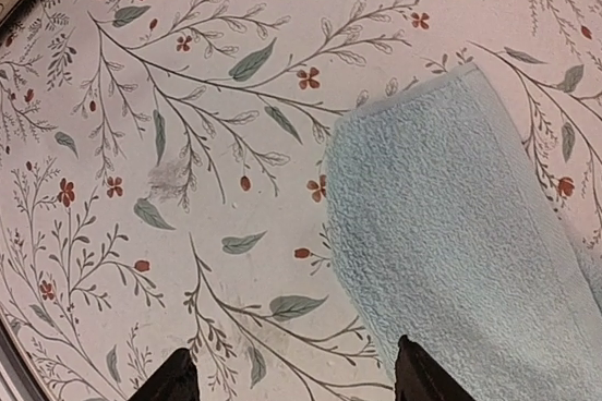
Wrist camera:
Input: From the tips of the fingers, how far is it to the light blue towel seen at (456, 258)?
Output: 12.2 cm from the fingertips.
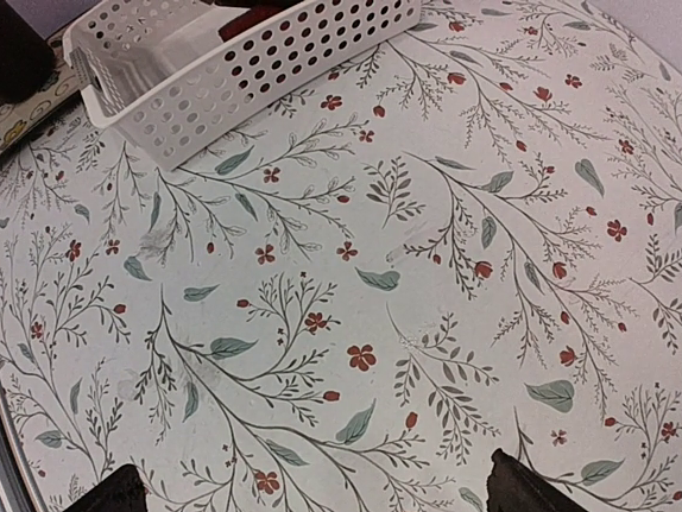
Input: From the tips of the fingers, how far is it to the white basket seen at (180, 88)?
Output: 24.8 cm from the fingertips.
